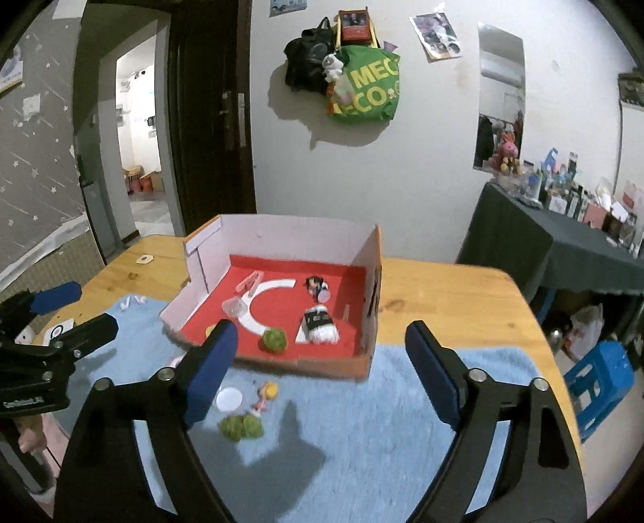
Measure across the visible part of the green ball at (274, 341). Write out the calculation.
Actual size ≈ 2.9 cm
Endpoints: (262, 341), (287, 341)
Size in the image = 287 − 262 = 25 px
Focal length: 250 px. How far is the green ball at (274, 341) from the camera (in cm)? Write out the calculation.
Distance from the camera = focal length × actual size ÷ size in the image = 250 × 2.9 ÷ 25 = 29.0 cm
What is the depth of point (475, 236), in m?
1.128
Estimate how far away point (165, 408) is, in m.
0.054
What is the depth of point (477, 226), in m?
1.113
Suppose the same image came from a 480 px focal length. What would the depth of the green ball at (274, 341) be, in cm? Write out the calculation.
Distance from the camera = focal length × actual size ÷ size in the image = 480 × 2.9 ÷ 25 = 55.7 cm
